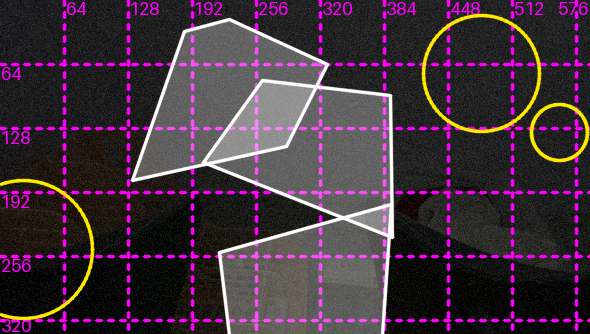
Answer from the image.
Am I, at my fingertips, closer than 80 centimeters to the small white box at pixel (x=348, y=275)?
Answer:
yes
